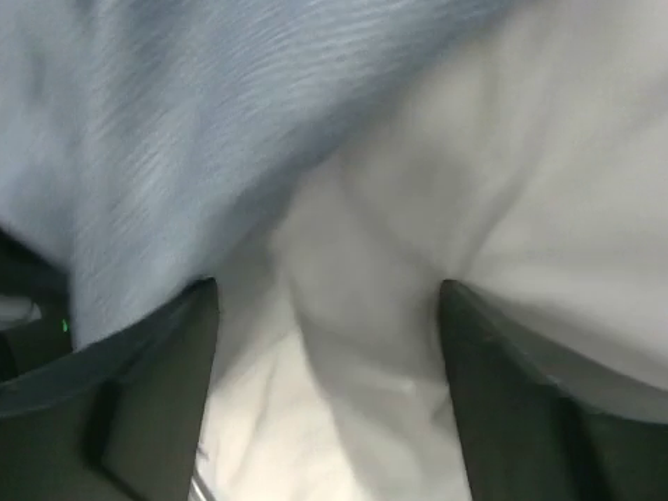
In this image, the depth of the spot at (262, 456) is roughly 222 millimeters.
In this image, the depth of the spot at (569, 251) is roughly 117 millimeters.
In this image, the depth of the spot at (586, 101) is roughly 106 millimeters.
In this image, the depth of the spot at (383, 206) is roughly 147 millimeters.
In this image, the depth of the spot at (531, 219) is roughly 121 millimeters.
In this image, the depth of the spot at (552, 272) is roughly 121 millimeters.
